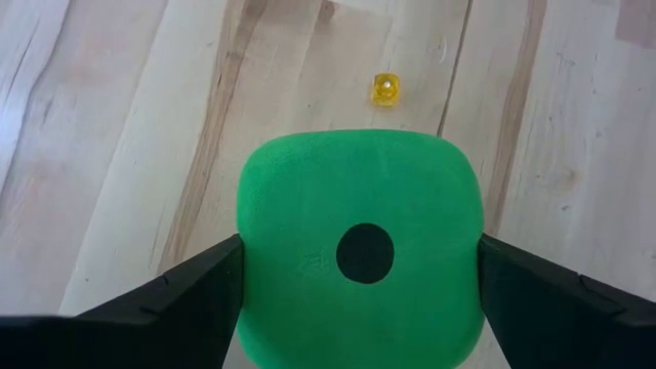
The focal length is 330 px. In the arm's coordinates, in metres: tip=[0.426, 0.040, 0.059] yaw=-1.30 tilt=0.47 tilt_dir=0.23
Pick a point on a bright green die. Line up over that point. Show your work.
Bright green die: at (359, 255)
Spot straight below the gripper: (361, 245)
Offset right in the image ≈ -0.002 m
Offset up in the image ≈ -0.003 m
Image right, in the arm's axes = (cos(yaw), sin(yaw)) = (cos(-1.30), sin(-1.30)) = (0.267, -0.964)
Image up, in the arm's axes = (-sin(yaw), cos(yaw)) = (0.964, 0.267)
Move = offset right · image right + offset up · image up = -0.002 · (0.267, -0.964) + (-0.003) · (0.964, 0.267) = (-0.003, 0.001) m
Goal = tip + move = (0.426, 0.040) + (-0.003, 0.001) = (0.423, 0.041) m
Length of the move = √((-0.003)² + 0.001²) = 0.003 m
Already lined up (within 0.02 m)? 0.003 < 0.02, so yes
